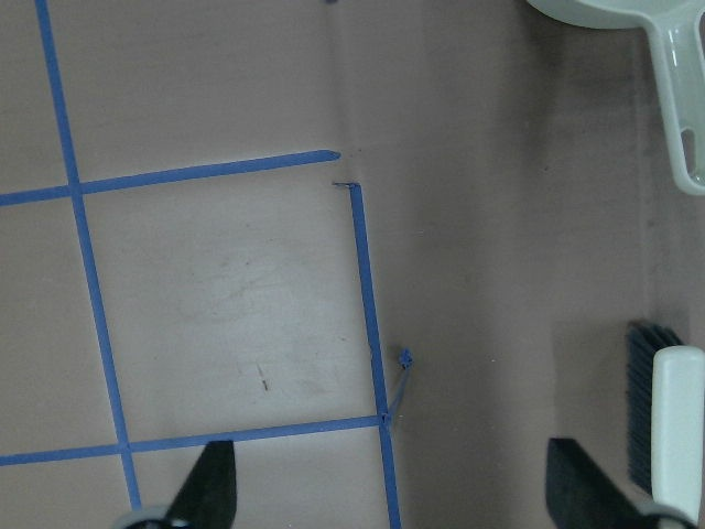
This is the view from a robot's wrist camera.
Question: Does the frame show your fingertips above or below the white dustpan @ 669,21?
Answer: below

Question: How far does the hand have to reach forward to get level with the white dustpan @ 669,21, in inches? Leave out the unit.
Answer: 8.6

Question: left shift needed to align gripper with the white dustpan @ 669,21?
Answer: no

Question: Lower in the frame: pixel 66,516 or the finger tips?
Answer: pixel 66,516

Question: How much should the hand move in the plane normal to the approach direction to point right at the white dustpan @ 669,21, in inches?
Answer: 8.0 right, 8.1 up

